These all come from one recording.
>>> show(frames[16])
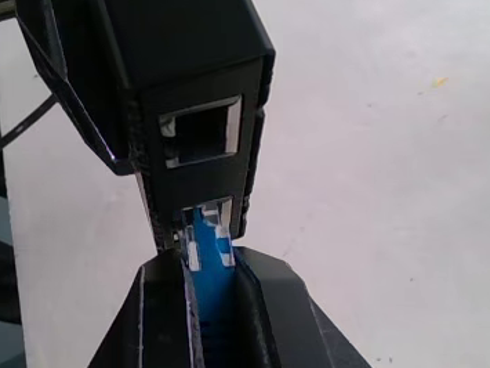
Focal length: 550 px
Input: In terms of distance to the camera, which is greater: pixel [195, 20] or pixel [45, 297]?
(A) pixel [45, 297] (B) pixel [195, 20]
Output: (A) pixel [45, 297]
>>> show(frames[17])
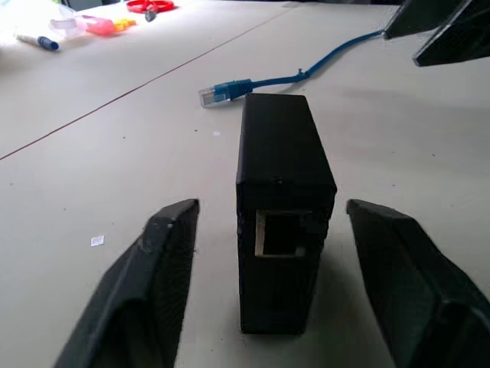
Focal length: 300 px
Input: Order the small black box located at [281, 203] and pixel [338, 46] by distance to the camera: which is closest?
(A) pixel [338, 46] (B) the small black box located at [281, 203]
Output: (B) the small black box located at [281, 203]
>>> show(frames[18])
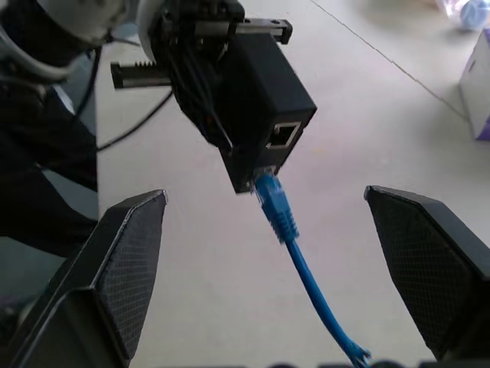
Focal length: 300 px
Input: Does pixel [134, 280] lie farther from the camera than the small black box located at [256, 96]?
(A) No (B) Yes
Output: (A) No
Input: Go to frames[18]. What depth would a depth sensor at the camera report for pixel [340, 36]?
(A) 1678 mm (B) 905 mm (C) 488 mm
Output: (C) 488 mm
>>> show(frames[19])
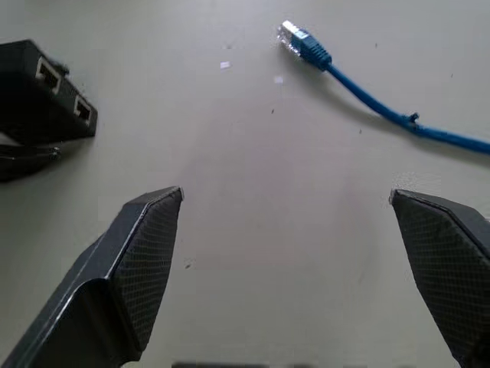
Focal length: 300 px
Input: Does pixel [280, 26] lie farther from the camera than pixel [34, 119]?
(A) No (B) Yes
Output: (B) Yes
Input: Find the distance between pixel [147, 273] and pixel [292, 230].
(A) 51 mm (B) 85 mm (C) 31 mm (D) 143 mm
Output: (B) 85 mm
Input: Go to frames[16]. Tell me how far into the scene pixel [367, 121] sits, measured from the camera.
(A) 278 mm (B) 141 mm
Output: (A) 278 mm
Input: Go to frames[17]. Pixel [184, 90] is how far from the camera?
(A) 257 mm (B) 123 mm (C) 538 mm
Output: (A) 257 mm
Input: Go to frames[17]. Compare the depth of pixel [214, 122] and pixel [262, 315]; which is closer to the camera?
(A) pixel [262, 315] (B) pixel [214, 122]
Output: (A) pixel [262, 315]
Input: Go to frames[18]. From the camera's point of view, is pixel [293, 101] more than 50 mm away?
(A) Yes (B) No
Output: (A) Yes
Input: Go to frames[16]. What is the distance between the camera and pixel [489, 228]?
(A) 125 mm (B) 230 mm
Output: (B) 230 mm
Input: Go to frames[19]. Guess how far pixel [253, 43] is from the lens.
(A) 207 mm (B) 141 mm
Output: (A) 207 mm
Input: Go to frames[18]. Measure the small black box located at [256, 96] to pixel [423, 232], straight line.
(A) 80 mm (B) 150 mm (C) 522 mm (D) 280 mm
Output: (A) 80 mm
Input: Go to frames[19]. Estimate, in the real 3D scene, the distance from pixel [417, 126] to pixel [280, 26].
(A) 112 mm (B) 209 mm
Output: (A) 112 mm
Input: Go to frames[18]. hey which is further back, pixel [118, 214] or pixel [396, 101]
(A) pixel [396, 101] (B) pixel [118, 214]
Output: (A) pixel [396, 101]
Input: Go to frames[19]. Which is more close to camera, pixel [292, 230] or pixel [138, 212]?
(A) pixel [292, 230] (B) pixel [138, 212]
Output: (B) pixel [138, 212]
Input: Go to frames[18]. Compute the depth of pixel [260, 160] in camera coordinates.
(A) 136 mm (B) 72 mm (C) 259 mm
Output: (A) 136 mm
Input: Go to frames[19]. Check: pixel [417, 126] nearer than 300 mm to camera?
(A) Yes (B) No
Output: (A) Yes
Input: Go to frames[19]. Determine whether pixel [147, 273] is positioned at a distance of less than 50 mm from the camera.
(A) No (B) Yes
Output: (A) No
